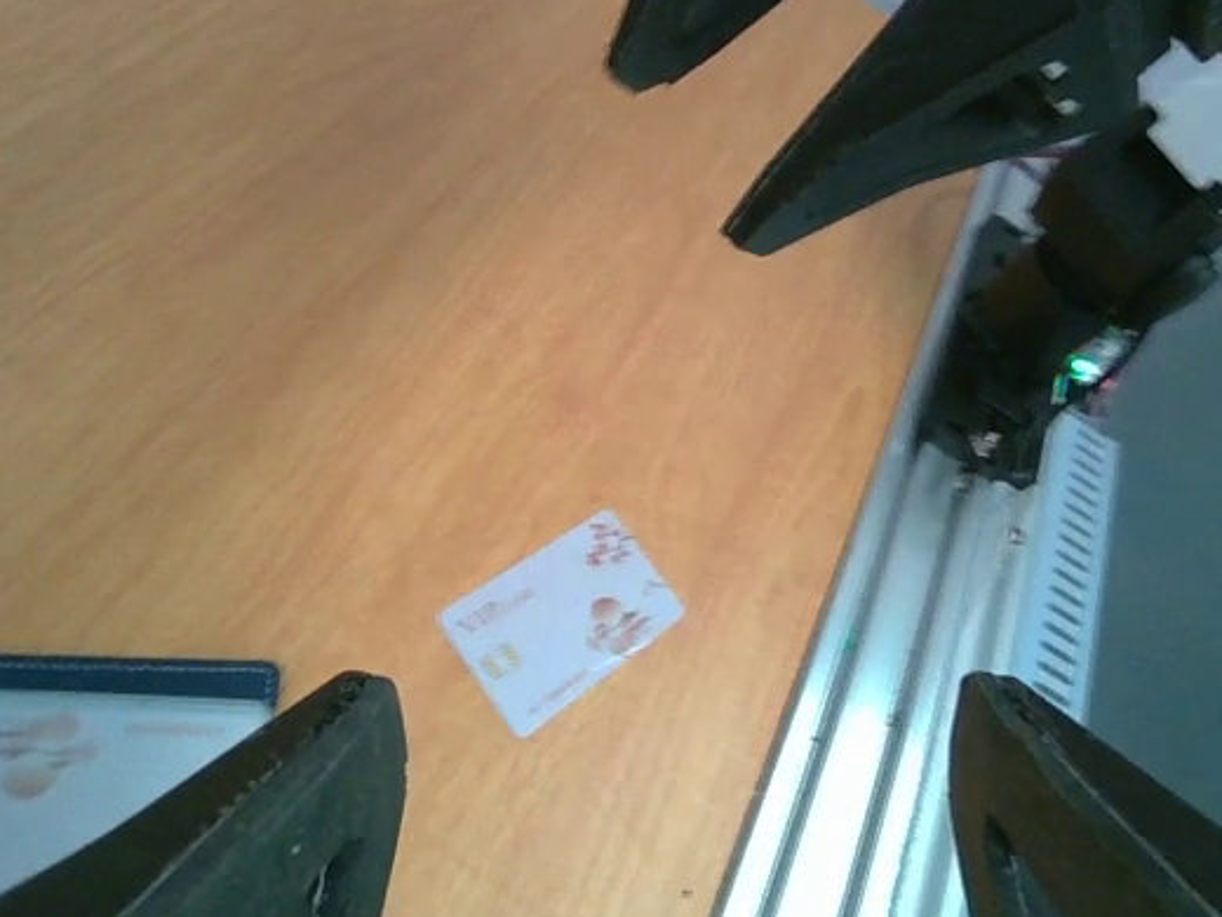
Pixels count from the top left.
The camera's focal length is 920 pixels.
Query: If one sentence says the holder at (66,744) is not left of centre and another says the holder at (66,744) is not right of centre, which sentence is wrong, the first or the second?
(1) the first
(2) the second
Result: 1
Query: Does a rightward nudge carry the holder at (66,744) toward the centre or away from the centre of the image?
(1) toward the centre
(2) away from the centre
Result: 1
